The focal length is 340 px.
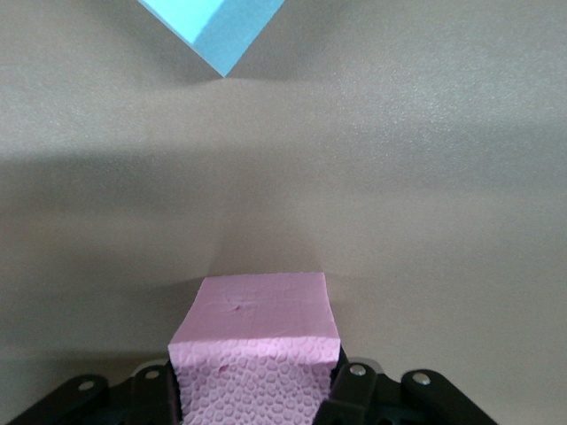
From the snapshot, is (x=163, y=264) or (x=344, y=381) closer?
(x=344, y=381)

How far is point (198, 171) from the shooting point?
0.532 feet

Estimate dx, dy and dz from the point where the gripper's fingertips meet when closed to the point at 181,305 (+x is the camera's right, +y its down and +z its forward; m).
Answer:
(-0.043, -0.012, 0.012)

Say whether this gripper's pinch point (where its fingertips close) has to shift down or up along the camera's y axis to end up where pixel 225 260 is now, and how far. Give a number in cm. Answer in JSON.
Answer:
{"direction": "up", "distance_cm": 3.6}

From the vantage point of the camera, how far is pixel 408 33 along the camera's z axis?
15.1 cm

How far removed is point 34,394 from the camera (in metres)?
0.187

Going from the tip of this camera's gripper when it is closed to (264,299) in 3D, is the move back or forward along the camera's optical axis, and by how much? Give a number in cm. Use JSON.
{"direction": "back", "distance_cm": 2.1}

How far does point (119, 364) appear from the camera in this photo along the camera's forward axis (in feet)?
0.601

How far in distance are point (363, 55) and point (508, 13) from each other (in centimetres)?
6.5

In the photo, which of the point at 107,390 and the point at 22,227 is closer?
the point at 107,390

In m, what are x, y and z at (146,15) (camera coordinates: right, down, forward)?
(-0.060, -0.086, 0.148)

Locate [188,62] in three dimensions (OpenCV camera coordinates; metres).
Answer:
(-0.043, -0.068, 0.152)

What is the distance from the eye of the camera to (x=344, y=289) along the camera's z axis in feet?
0.575

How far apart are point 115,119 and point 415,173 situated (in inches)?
5.60

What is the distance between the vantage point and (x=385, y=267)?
17.3cm

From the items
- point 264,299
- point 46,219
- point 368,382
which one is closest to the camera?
point 368,382

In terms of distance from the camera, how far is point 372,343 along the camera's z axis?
0.597 ft

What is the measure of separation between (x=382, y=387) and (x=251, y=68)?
13.7 cm

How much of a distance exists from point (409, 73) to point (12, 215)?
0.200 m

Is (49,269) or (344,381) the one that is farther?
(49,269)

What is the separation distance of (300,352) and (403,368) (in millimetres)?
100

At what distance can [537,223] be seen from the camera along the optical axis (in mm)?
169

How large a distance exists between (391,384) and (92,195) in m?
0.153

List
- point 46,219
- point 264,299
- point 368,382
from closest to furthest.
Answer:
1. point 368,382
2. point 264,299
3. point 46,219

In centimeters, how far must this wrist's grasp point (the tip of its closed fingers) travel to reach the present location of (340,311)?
4.3

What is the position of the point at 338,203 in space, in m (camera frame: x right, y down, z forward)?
(0.026, -0.005, 0.166)

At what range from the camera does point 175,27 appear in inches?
3.77
